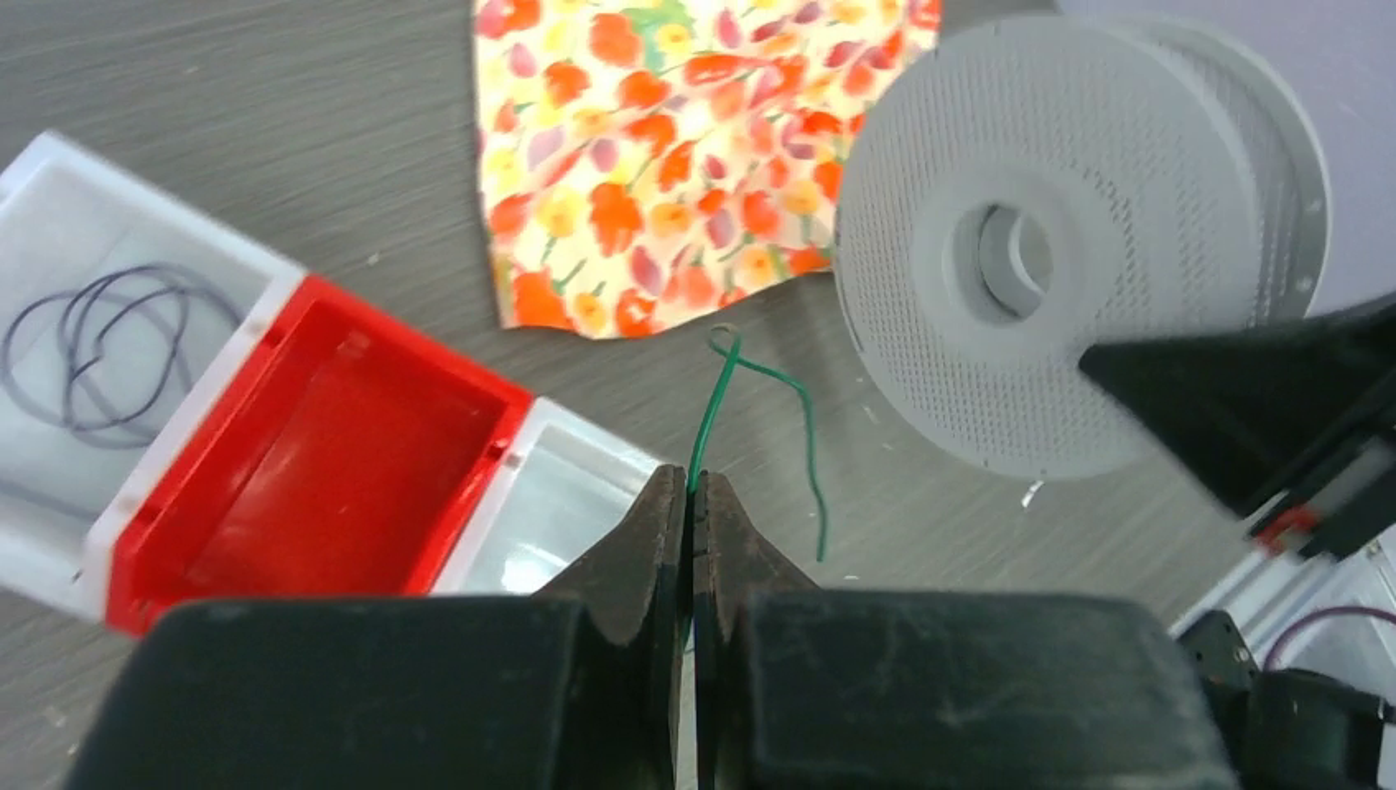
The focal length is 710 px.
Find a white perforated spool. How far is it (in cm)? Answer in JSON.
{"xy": [1088, 124], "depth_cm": 26.1}
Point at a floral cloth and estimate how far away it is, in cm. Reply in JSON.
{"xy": [670, 107], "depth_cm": 45.7}
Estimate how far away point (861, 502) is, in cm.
49.5
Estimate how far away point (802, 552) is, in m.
0.475
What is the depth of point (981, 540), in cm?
52.1
